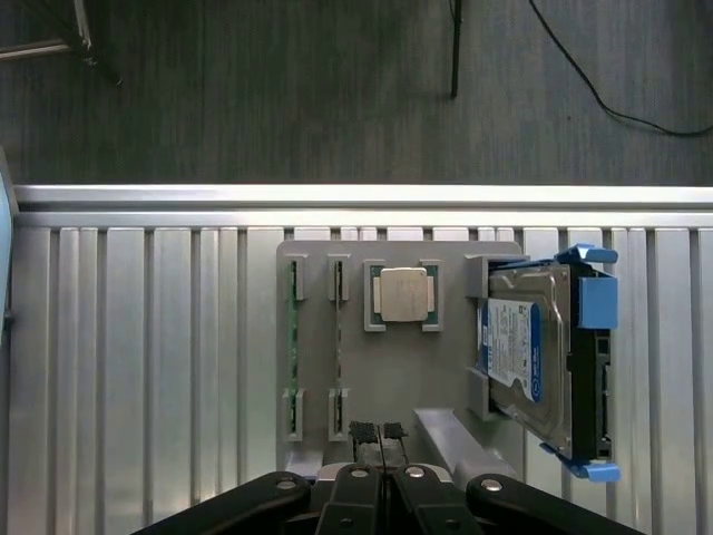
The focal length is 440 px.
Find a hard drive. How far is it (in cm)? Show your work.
Location: (543, 357)
Edges: (543, 265), (545, 444)
Apparent size = √((545 - 543)² + (444 - 265)²) = 179 px
Physical size ≈ 10.1 cm
Distance = focal length × physical size / apparent size = 440 × 10.1 / 179 = 24.8 cm
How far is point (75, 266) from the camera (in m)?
0.369
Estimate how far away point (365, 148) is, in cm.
122.7
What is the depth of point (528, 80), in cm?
126.5
